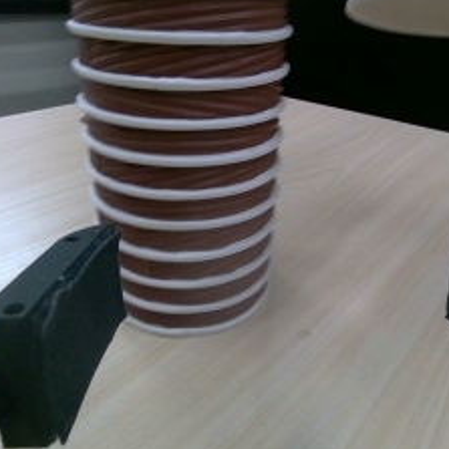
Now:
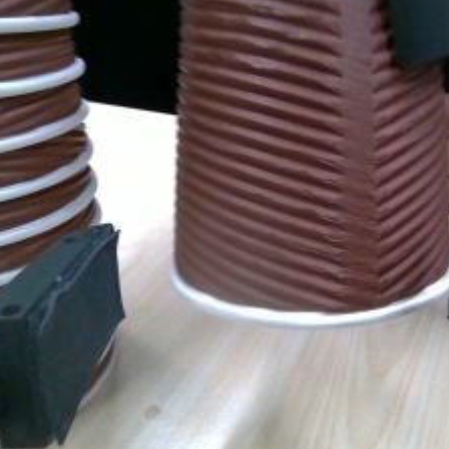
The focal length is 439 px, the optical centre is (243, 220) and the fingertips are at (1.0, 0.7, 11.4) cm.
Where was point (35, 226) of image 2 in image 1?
[246, 153]
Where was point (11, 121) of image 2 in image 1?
[247, 64]
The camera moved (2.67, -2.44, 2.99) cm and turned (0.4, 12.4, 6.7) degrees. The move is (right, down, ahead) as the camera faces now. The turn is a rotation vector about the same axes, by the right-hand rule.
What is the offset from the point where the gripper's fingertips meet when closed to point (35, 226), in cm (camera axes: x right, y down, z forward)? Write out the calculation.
In image 1: (246, 153)
Lens distortion: small
Without the rotation = (246, 153) rotated by (-0.4, -12.4, -6.7) degrees = (142, 160)
Shift in x = 142 - 35 = 107 px
Pixels from centre = 142 - 243 = -101 px
Depth = (focal length * move right - pixels from centre * move ahead) / shift = (439 * 2.67 - (-101) * 2.99) / 107 = (1172.13 - (-301.99)) / 107 = 1474.12 / 107 = 13.8 cm
Right of the camera = (x - centre x) * depth / focal length = (35 - 243) * 13.8 / 439 = -6.5 cm
Down from the camera = (y - centre y) * depth / focal length = (226 - 220) * 13.8 / 439 = 0.2 cm
Offset = (right, down, depth) - fingertips = (-6.5, 0.2, 13.8) - (1.0, 0.7, 11.4) = (-7.5, -0.5, 2.4) cm
Would closing now pinch that exact spot? no
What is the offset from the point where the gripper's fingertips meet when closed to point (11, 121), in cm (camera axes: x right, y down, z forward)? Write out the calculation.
In image 1: (247, 64)
Lens distortion: small
Without the rotation = (247, 64) rotated by (-0.4, -12.4, -6.7) degrees = (132, 70)
Shift in x = 132 - 11 = 121 px
Pixels from centre = 132 - 243 = -111 px
Depth = (focal length * move right - pixels from centre * move ahead) / shift = (439 * 2.67 - (-111) * 2.99) / 121 = (1172.13 - (-331.89)) / 121 = 1504.02 / 121 = 12.4 cm
Right of the camera = (x - centre x) * depth / focal length = (11 - 243) * 12.4 / 439 = -6.6 cm
Down from the camera = (y - centre y) * depth / focal length = (121 - 220) * 12.4 / 439 = -2.8 cm
Offset = (right, down, depth) - fingertips = (-6.6, -2.8, 12.4) - (1.0, 0.7, 11.4) = (-7.6, -3.5, 1.0) cm
Would closing now pinch that exact spot? no
